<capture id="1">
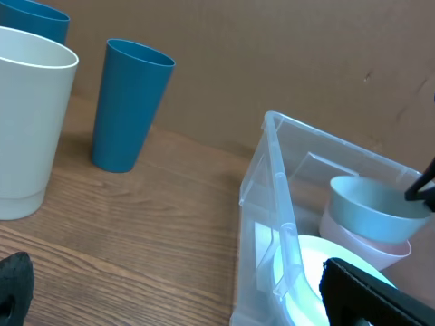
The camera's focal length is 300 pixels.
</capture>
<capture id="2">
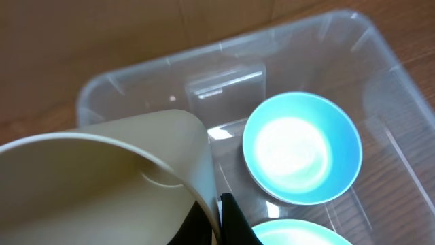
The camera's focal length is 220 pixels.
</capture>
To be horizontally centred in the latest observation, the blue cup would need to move left.
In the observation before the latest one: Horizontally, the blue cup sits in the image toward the left.
